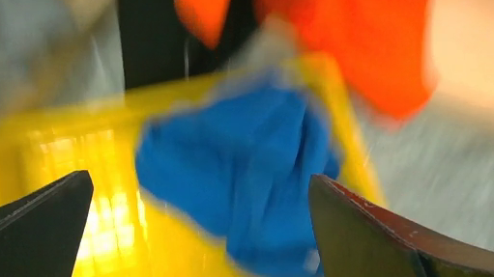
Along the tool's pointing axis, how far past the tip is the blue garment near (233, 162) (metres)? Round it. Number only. 0.15
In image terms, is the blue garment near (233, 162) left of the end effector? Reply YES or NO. NO.
